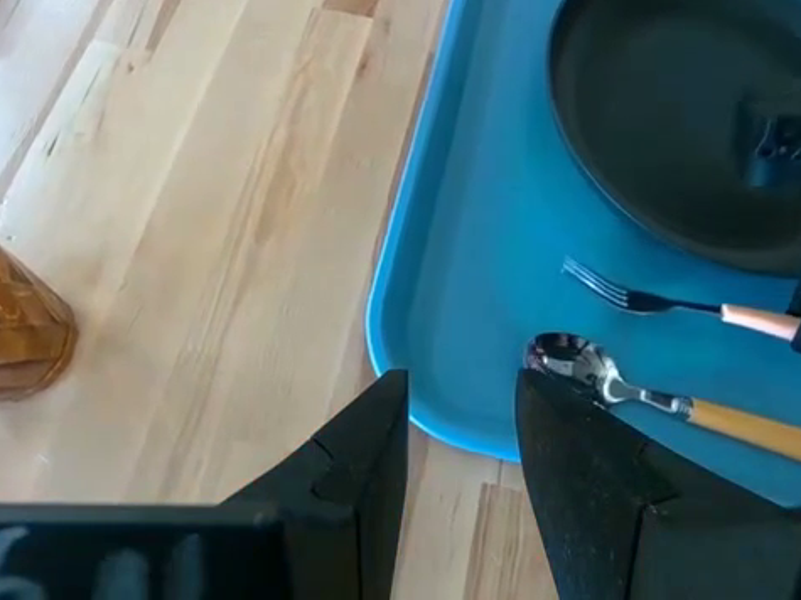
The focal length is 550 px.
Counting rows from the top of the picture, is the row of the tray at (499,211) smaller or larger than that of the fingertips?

The row number is smaller for the tray at (499,211).

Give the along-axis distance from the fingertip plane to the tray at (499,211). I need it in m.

About 0.244m along the axis.

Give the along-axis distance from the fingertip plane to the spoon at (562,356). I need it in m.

About 0.169m along the axis.

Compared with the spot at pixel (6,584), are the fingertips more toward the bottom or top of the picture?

The fingertips are closer to the top edge than the spot at pixel (6,584).

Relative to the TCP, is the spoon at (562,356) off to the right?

yes

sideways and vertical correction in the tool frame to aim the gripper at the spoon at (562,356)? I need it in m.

It's 0.066m to the right and 0.072m down in the gripper's frame.

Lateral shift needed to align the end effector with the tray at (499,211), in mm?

40mm to the right or so.

